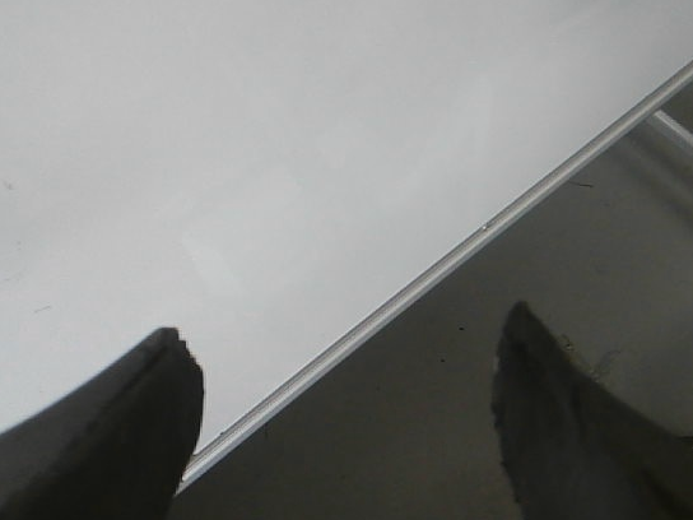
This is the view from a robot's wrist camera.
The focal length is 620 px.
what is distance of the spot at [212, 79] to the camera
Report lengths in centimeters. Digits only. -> 32.0
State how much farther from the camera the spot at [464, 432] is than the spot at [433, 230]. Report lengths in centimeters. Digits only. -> 63.1
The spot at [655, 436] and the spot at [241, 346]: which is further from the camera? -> spot at [241, 346]
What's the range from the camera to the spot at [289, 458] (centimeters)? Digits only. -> 108.5
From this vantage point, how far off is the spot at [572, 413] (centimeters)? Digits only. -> 8.7
